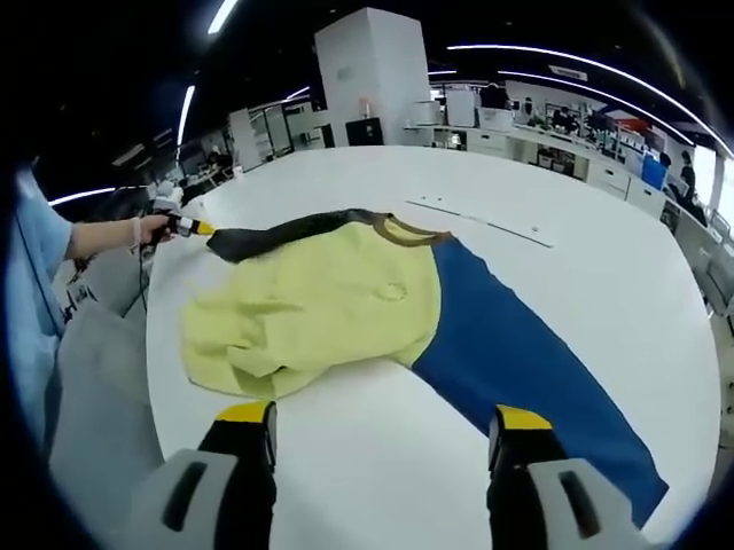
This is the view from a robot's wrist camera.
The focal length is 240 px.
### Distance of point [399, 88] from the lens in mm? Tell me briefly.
Estimated at 2084 mm.

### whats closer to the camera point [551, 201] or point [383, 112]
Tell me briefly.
Point [551, 201] is closest.

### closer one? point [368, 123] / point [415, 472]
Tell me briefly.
Point [415, 472] is in front.

